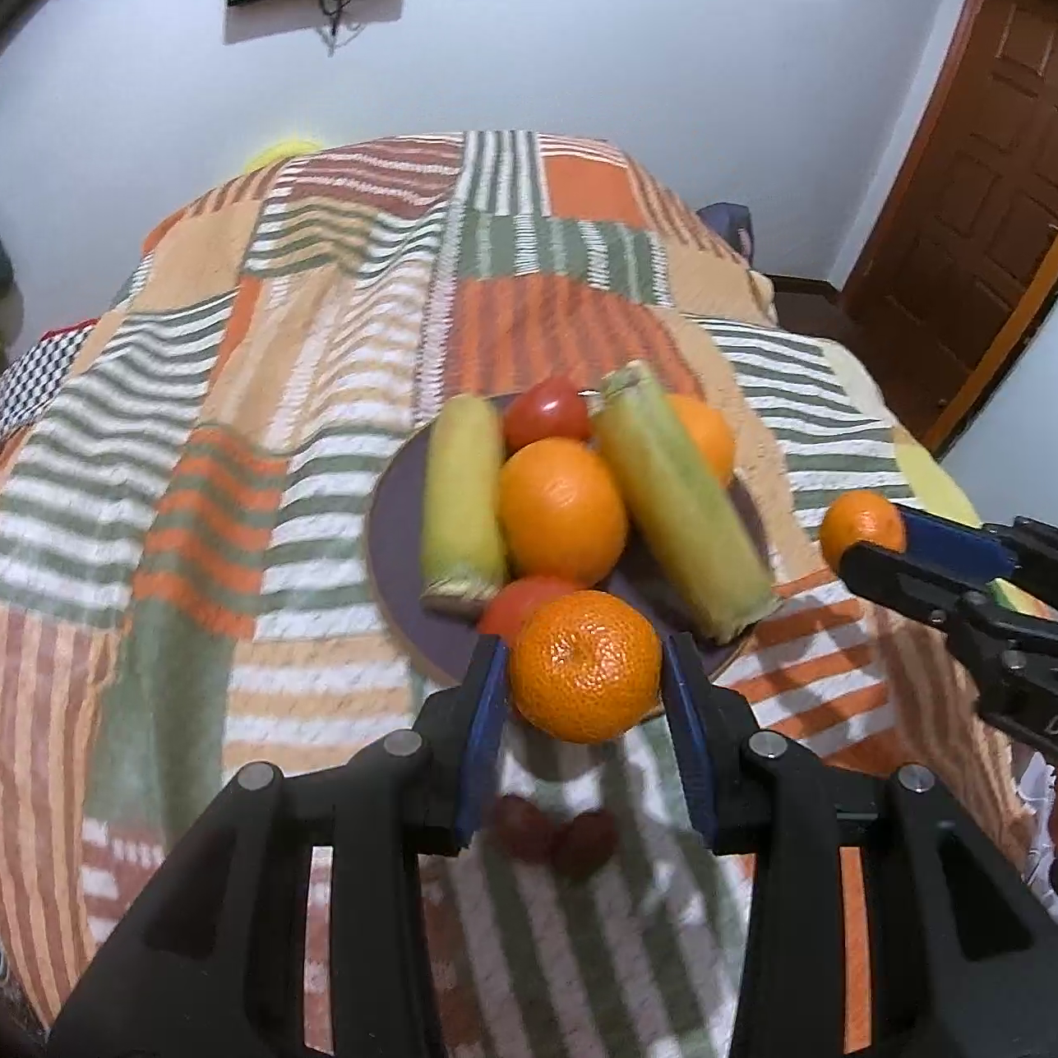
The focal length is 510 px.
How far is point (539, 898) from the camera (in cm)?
14.0
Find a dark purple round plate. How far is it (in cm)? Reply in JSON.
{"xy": [390, 531], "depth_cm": 21.5}
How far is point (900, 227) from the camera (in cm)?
150.2
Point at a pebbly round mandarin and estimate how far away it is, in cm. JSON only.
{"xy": [585, 664], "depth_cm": 10.6}
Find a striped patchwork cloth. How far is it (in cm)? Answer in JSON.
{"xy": [175, 515], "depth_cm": 18.0}
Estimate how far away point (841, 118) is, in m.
1.225
